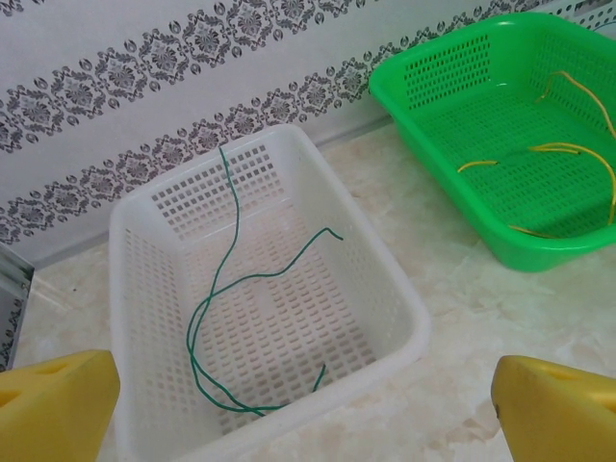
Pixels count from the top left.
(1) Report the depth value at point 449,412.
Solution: 33.7 centimeters.
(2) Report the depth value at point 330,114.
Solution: 61.1 centimeters.
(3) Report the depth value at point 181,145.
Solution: 57.4 centimeters.
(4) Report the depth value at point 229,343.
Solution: 42.9 centimeters.
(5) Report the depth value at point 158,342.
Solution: 38.9 centimeters.
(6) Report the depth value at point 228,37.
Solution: 48.7 centimeters.
